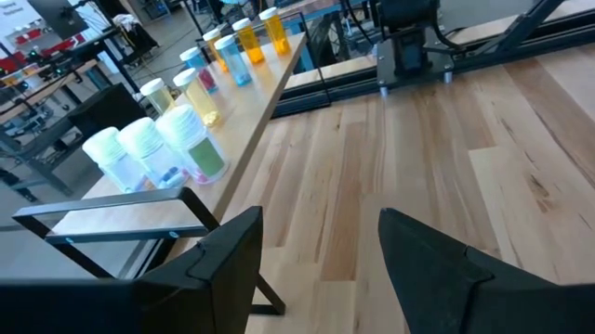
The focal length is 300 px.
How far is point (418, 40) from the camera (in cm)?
49.0
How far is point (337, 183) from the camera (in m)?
0.41
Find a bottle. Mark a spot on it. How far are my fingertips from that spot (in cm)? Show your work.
Where the fingertips would meet: pixel (327, 222), depth ~ 11.0 cm
Bottle: pixel (187, 82), depth ~ 31.3 cm
Forward = object depth - fingertip depth = 31.3 - 11.0 = 20.3 cm
Right of the fingertips ~ -12.7 cm
Down from the fingertips ~ -11.0 cm
Distance = sqrt(forward**2 + right**2 + down**2) = sqrt(20.3**2 + (-12.7)**2 + (-11.0)**2) = 26.4 cm
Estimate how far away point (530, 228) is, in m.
0.27
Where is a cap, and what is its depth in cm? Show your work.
Pixel: (155, 83)
Opposite edges: (142, 92), (162, 80)
Size in the image = sqrt((162 - 142)**2 + (92 - 80)**2) = 23 px
Actual size ~ 2.6 cm
Depth = focal length * actual size / size in the image = 300 * 2.6 / 23 = 33.9 cm
